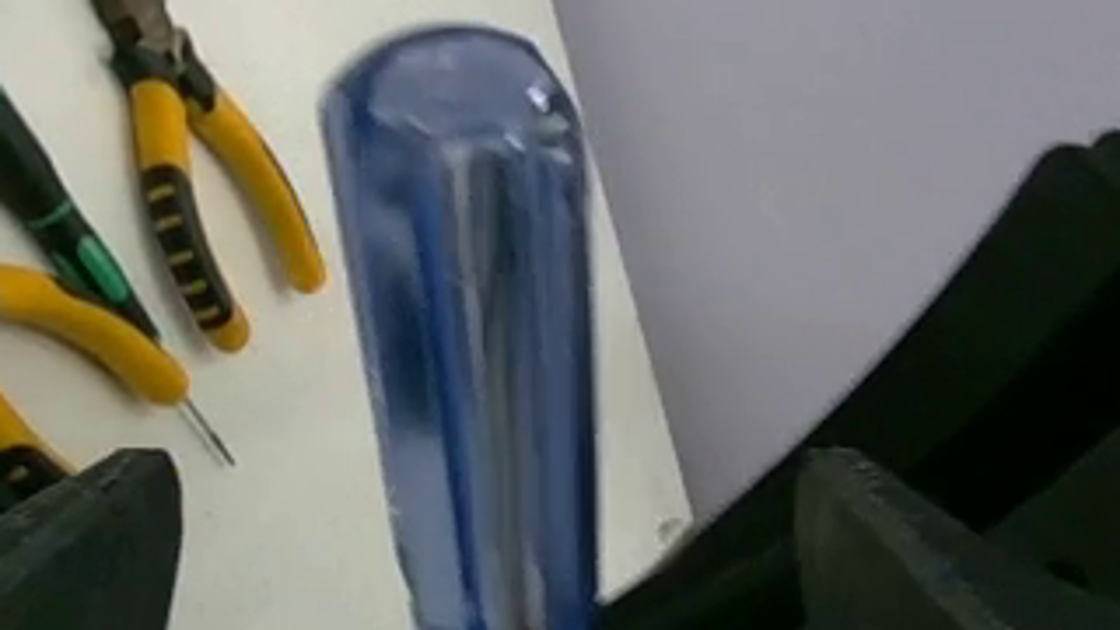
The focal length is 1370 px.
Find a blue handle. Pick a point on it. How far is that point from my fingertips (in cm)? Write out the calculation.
Where the fingertips would meet: at (484, 477), depth ≈ 14.9 cm
Blue handle: at (463, 379), depth ≈ 11.4 cm
Ahead = object depth - fingertip depth = 11.4 - 14.9 = -3.5 cm
Right of the fingertips ≈ 0.0 cm
Down from the fingertips ≈ -1.2 cm
Total distance = sqrt(ahead^2 + right^2 + down^2) = sqrt((-3.5)^2 + 0.0^2 + (-1.2)^2) = 3.7 cm
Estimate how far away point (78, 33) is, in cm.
39.9
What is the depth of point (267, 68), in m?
0.494
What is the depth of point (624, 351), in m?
0.804
